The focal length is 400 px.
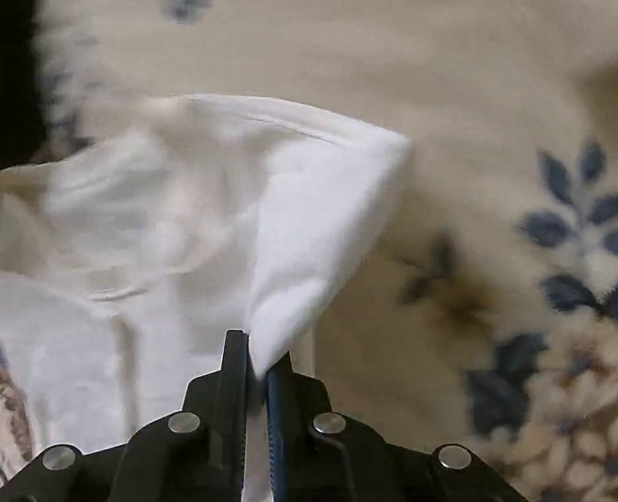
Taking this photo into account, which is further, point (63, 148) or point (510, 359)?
point (63, 148)

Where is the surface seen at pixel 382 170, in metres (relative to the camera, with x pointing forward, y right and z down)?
(0.128, 0.024, -0.026)

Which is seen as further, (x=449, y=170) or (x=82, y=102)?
(x=82, y=102)

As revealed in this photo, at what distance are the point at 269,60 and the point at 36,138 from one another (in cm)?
20.3

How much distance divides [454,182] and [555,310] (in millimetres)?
70

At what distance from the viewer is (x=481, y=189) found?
153mm

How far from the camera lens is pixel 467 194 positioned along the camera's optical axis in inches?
6.11

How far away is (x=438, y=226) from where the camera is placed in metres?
0.161

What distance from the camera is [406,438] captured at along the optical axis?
17.5 cm

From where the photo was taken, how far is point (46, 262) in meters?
0.247

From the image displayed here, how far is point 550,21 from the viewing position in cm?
12.7

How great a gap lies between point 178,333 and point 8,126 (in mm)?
220

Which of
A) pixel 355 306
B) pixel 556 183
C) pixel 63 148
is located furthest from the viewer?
pixel 63 148

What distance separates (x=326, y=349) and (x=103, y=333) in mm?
147

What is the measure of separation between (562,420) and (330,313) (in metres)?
0.126

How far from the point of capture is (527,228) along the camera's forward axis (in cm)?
14.8

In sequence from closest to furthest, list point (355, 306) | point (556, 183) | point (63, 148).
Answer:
1. point (556, 183)
2. point (355, 306)
3. point (63, 148)

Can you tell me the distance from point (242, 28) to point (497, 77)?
0.404 feet

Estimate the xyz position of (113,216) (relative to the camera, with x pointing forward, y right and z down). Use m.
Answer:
(0.215, -0.114, -0.020)

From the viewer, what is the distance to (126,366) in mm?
228

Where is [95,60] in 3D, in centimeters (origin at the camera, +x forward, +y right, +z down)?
(21.6, -13.8, -12.7)

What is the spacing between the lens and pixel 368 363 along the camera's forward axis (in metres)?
0.179

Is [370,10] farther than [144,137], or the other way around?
[144,137]
